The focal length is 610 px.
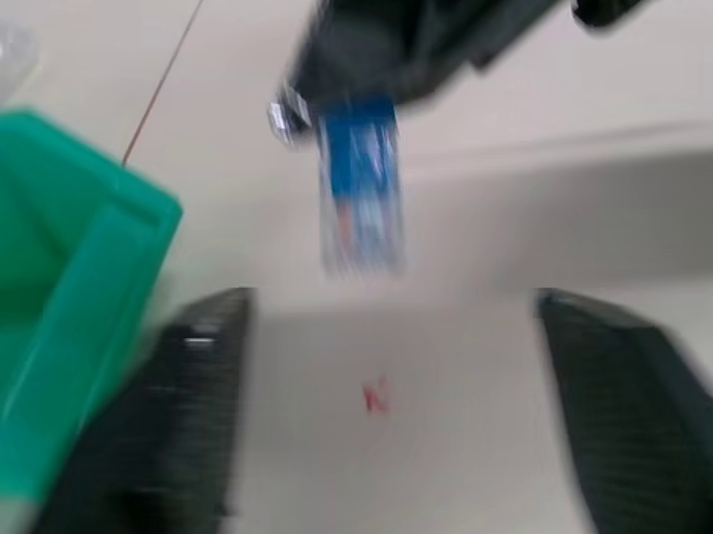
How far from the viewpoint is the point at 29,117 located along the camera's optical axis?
0.203 metres

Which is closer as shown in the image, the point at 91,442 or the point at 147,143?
the point at 91,442

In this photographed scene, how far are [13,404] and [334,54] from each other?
125 mm

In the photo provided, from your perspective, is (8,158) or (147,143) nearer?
(8,158)

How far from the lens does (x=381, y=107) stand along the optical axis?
117mm

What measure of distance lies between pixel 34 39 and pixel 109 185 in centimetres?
29.5

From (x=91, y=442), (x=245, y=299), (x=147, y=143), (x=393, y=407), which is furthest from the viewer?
(x=147, y=143)

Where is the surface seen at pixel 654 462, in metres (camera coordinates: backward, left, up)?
(-0.067, -0.033, -0.022)

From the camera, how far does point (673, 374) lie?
7.1 cm

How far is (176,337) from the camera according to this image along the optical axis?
0.076 m

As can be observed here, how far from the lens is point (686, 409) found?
0.066 metres

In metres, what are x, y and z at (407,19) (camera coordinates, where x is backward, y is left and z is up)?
(-0.111, -0.009, 0.045)

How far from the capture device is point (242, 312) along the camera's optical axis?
0.090 m

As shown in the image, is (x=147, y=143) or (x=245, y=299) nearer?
(x=245, y=299)

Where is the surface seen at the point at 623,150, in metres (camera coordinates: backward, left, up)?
(-0.251, -0.110, 0.048)

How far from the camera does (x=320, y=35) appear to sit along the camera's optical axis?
11.4 cm

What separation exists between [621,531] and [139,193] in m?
0.190

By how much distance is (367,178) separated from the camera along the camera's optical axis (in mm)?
118

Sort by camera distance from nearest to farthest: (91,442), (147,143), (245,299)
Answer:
(91,442)
(245,299)
(147,143)

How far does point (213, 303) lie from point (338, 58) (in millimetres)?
55

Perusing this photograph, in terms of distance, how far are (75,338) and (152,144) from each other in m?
0.173

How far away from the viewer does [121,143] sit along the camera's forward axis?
1.012 feet

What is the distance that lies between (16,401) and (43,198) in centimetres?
9.0
